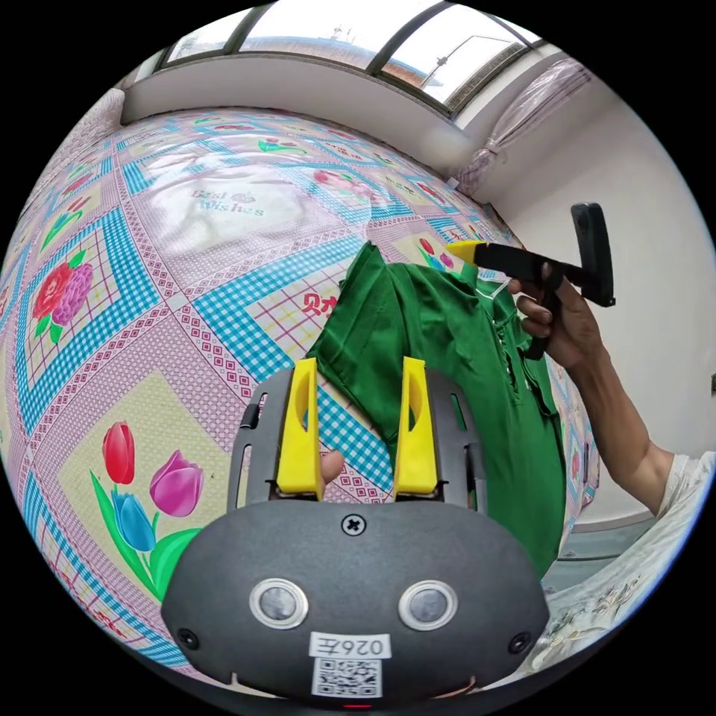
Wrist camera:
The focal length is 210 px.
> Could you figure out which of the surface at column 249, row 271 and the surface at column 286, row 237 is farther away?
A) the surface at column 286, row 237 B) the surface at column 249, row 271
A
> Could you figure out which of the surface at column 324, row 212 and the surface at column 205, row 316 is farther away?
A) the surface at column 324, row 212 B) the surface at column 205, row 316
A
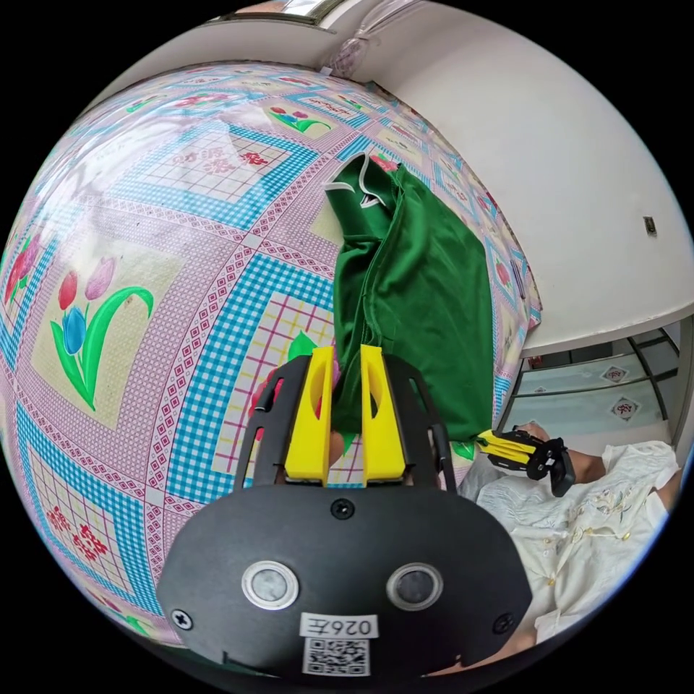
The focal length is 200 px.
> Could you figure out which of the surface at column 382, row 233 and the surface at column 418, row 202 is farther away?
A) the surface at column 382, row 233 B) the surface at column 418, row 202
B
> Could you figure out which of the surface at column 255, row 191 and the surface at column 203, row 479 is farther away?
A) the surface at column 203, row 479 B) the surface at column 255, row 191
B
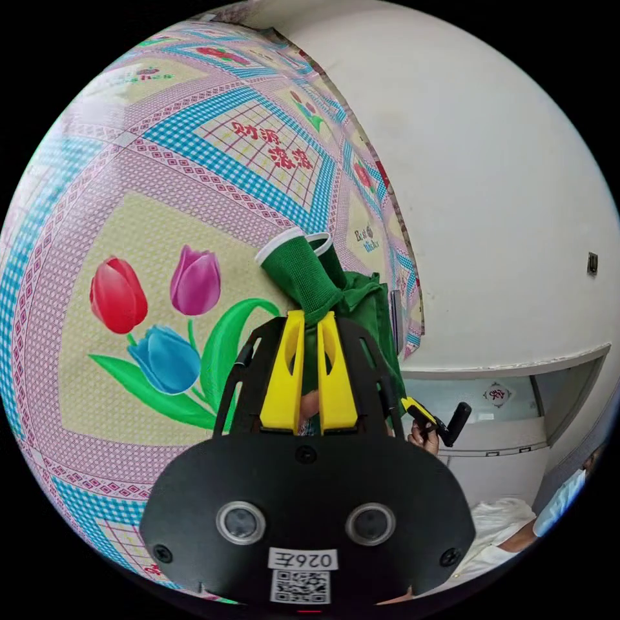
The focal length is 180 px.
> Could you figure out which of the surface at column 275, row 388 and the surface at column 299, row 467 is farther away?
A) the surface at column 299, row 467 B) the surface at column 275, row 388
B
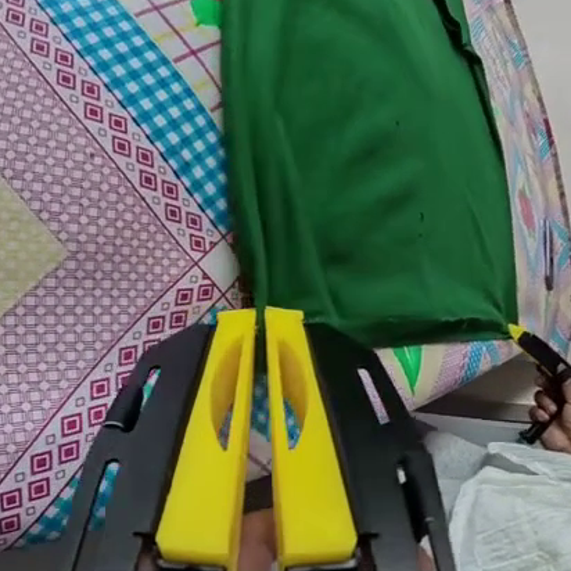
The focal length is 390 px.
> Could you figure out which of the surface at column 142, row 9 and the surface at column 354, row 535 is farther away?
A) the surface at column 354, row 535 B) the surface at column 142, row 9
B
